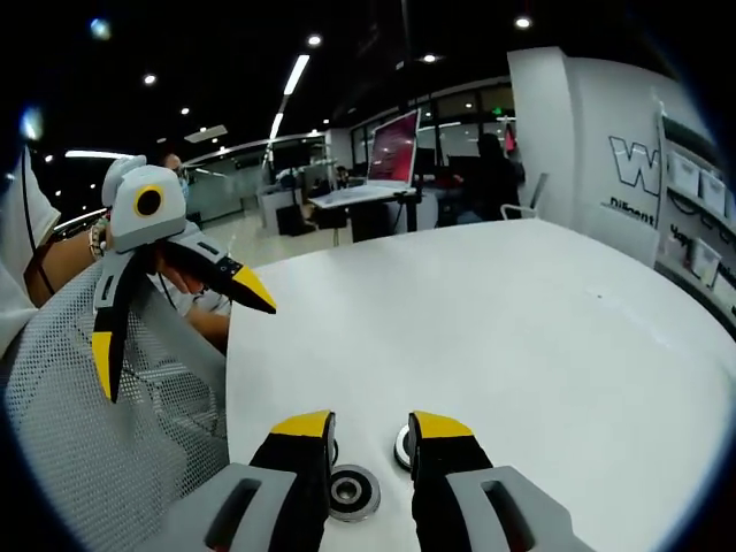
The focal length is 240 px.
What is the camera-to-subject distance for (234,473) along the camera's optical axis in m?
0.05

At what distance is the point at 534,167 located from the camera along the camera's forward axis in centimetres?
165.5

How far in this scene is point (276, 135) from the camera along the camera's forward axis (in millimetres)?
3911

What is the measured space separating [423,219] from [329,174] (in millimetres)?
2213

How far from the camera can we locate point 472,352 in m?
0.25

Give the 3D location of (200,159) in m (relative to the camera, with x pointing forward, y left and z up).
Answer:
(3.517, 3.497, 2.757)

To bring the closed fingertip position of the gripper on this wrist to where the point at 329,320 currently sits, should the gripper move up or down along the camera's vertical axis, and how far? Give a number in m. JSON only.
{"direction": "up", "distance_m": 0.027}

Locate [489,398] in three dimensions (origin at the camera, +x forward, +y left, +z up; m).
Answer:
(0.191, -0.109, -0.097)

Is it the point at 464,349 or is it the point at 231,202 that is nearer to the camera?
the point at 464,349

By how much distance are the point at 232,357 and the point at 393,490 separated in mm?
231

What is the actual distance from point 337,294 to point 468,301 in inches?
7.79

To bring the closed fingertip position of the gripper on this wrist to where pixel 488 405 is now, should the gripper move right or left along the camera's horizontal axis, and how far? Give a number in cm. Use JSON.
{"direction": "right", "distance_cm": 10.1}

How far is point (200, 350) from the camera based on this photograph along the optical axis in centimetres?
23.0

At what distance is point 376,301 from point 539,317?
9.50 inches

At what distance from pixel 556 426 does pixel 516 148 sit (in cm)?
252.0

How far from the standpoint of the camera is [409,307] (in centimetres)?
33.3

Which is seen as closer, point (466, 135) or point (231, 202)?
point (466, 135)

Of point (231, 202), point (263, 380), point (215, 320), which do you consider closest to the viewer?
point (263, 380)

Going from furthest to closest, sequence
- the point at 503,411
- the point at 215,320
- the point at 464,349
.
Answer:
the point at 215,320, the point at 464,349, the point at 503,411

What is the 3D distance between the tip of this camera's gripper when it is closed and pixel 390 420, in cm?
7.4

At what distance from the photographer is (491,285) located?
1.229 ft

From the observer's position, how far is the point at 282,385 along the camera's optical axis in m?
0.22

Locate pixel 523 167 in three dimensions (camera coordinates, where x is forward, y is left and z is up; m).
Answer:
(1.742, -1.439, 1.193)

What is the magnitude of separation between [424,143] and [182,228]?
13.451ft

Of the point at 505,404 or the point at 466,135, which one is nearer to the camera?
the point at 505,404

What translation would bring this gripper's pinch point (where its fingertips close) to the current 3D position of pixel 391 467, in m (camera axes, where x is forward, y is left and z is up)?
(0.021, -0.011, -0.066)

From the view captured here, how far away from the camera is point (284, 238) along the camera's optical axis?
326.3cm
